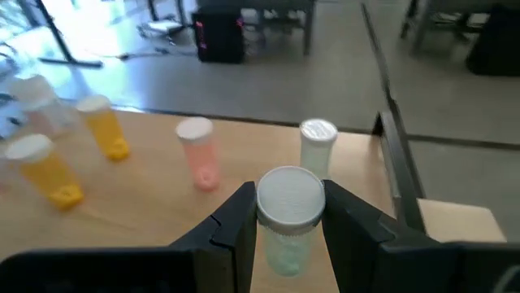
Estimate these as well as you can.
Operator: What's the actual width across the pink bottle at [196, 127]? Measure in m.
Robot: Best guess: 0.022 m.
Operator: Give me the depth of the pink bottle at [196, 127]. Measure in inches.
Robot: Close to 7.5 in.
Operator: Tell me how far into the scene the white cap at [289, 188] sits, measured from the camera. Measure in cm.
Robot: It's roughly 10.2 cm from the lens.
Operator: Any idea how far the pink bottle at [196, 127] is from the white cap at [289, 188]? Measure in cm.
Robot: That's roughly 11.1 cm.
